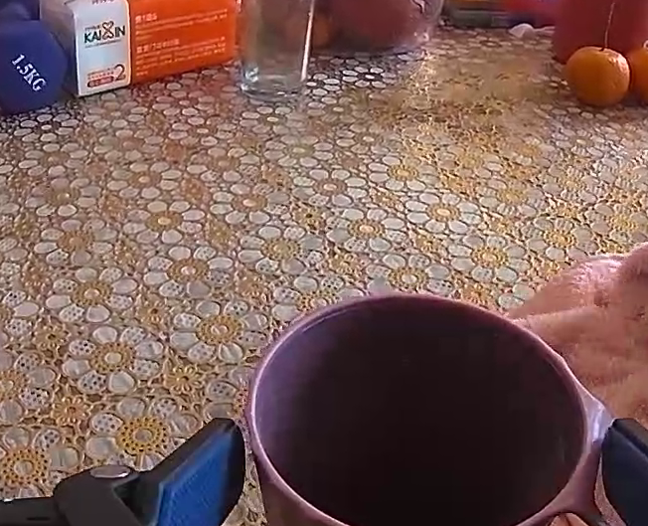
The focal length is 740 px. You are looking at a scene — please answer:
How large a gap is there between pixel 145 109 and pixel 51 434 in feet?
0.899

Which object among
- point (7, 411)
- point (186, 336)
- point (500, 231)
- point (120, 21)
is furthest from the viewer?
point (120, 21)

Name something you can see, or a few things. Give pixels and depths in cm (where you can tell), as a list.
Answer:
- clear glass (277, 39)
- purple cup (414, 466)
- tissue box (151, 24): 48.7 cm

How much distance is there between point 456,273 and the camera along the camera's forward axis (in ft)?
1.179

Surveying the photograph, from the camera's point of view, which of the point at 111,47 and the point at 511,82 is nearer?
the point at 111,47

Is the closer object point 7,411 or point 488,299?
point 7,411

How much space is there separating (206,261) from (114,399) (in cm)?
9.5

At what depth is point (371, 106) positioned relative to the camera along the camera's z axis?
50.9cm

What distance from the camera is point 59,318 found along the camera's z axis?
0.317m

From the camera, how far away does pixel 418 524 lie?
0.192 m

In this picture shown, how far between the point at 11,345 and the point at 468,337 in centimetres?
21.8

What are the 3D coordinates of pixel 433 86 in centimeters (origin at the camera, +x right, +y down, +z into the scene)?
(8.1, -13.3, 54.3)

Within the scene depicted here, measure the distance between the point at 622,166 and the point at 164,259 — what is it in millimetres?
302

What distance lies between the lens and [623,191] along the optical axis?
438 millimetres

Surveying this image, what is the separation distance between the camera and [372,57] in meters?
0.580

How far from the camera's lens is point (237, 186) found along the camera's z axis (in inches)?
16.22

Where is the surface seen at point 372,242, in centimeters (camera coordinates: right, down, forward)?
(2.4, -1.1, 37.7)

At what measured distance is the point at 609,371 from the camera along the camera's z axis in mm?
238
